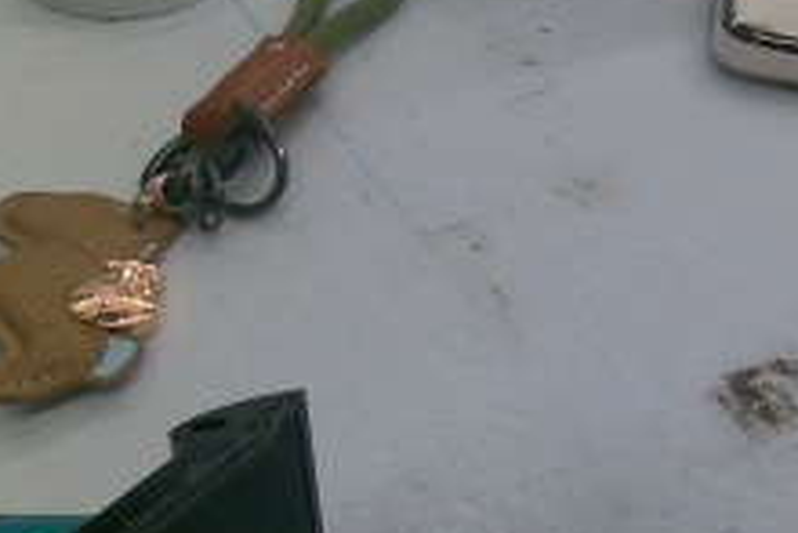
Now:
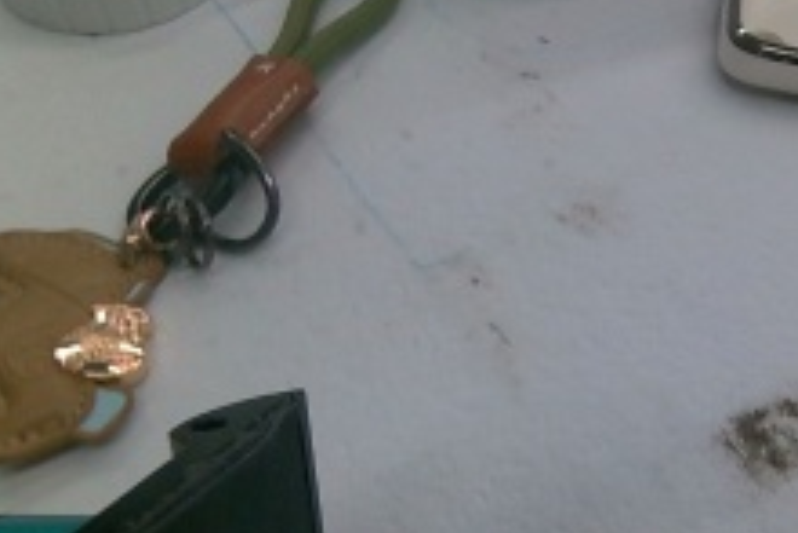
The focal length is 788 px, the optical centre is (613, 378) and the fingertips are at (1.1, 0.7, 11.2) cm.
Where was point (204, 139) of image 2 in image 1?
[218, 109]
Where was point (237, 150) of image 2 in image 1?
[250, 119]
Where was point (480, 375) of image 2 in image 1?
[481, 332]
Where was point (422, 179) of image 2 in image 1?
[426, 154]
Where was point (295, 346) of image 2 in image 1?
[302, 304]
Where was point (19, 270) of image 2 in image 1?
[36, 227]
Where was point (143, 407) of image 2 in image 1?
[153, 356]
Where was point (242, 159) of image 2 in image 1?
[254, 128]
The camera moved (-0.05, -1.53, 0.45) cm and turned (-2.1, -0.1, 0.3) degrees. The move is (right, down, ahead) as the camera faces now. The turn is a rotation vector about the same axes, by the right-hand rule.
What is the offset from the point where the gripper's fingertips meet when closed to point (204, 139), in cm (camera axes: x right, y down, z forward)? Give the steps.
Match in image 1: (218, 109)
Lens distortion: small
Corrected for the turn = (218, 109) rotated by (2.1, 0.1, -0.3) degrees = (213, 79)
Disparity in y = 79 - 139 = -60 px
Pixels from centre = 79 - 378 = -299 px
Depth = (focal length · move down - pixels from centre · move ahead) / disparity = (788 · (-1.53) - (-299) · 0.45) / (-60) = (-1205.64 - (-134.55)) / (-60) = -1071.09 / (-60) = 17.9 cm
Right of the camera = (x - centre x) · depth / focal length = (204 - 613) · 17.9 / 788 = -9.3 cm
Down from the camera = (y - centre y) · depth / focal length = (139 - 378) · 17.9 / 788 = -5.4 cm
From the fingertips = (right, down, depth) - fingertips = (-9.3, -5.4, 17.9) - (1.1, 0.7, 11.2) = (-10.4, -6.1, 6.7) cm
Would closing now pinch that exact spot? no
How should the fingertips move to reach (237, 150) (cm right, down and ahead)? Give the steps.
Match in image 1: (250, 119)
Lens distortion: small
Corrected for the turn = (250, 119) rotated by (2.1, 0.1, -0.3) degrees = (246, 89)
Disparity in y = 89 - 150 = -61 px
Pixels from centre = 89 - 378 = -289 px
Depth = (focal length · move down - pixels from centre · move ahead) / disparity = (788 · (-1.53) - (-289) · 0.45) / (-61) = (-1205.64 - (-130.05)) / (-61) = -1075.59 / (-61) = 17.6 cm
Right of the camera = (x - centre x) · depth / focal length = (237 - 613) · 17.6 / 788 = -8.4 cm
Down from the camera = (y - centre y) · depth / focal length = (150 - 378) · 17.6 / 788 = -5.1 cm
From the fingertips = (right, down, depth) - fingertips = (-8.4, -5.1, 17.6) - (1.1, 0.7, 11.2) = (-9.5, -5.8, 6.4) cm
Would closing now pinch that exact spot? no
